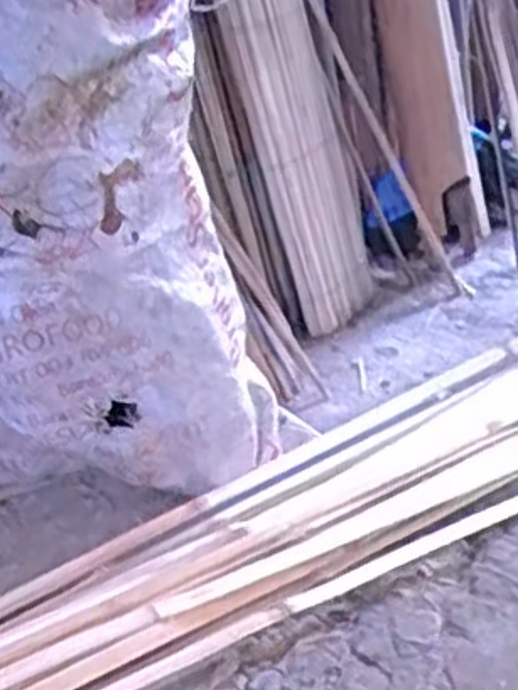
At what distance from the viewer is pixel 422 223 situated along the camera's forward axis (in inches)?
62.05

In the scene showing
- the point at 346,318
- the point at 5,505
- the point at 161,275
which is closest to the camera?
the point at 161,275

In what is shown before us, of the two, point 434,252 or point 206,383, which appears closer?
point 206,383

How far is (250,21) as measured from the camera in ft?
4.370

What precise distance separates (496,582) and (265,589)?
0.692 ft

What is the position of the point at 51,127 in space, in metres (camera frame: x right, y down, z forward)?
(-0.169, -0.176, 0.843)

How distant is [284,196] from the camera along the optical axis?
1.381m

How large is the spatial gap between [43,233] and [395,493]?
445 mm

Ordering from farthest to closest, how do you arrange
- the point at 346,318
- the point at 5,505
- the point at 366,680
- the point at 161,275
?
the point at 346,318 → the point at 5,505 → the point at 161,275 → the point at 366,680

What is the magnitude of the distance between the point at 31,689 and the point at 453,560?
0.413 m

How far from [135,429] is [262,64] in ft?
1.863

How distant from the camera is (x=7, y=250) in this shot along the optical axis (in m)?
0.862

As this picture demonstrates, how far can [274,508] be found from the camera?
1.027 metres

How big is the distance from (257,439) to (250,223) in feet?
1.167

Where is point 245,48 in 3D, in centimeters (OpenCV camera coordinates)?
(-2.0, -36.7, 132.8)

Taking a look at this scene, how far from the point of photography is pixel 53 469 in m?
1.077

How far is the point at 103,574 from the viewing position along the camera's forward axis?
36.79 inches

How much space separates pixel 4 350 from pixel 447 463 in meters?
0.483

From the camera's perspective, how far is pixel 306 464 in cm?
109.5

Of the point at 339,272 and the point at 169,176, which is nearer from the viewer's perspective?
the point at 169,176

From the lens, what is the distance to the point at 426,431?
3.767 feet

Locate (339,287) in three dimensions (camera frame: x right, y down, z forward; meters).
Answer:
(0.109, -0.076, 1.432)

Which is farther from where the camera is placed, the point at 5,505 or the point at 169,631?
the point at 5,505
